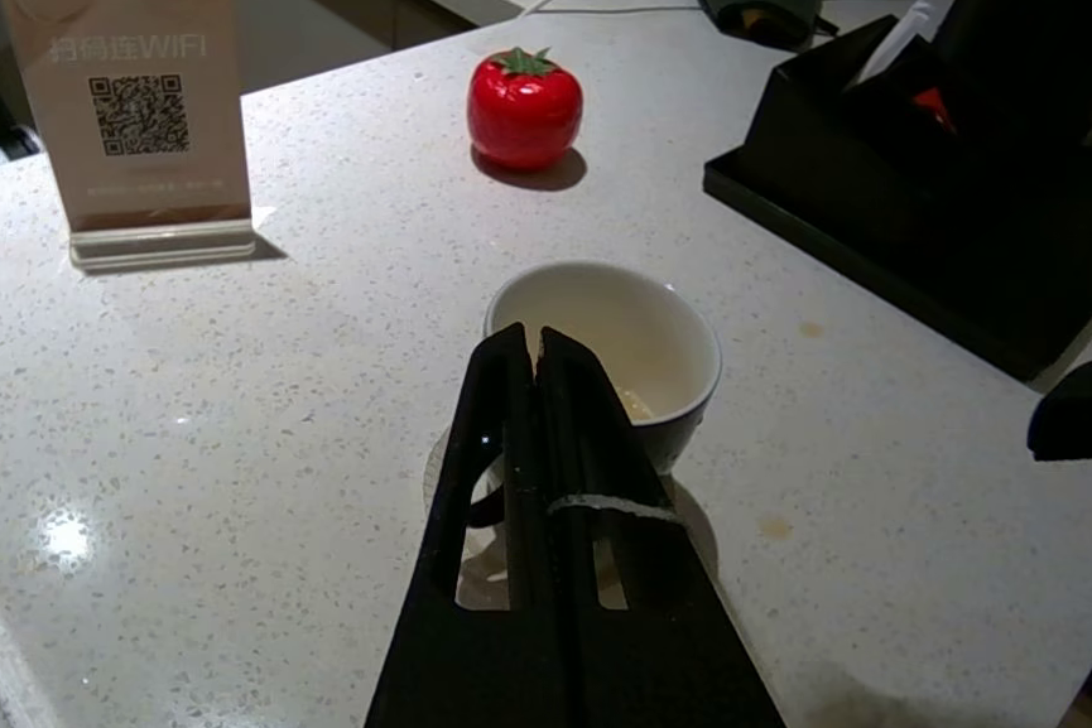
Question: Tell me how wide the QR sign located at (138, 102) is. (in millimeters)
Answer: 44mm.

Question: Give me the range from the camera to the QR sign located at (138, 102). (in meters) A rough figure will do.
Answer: 0.42m.

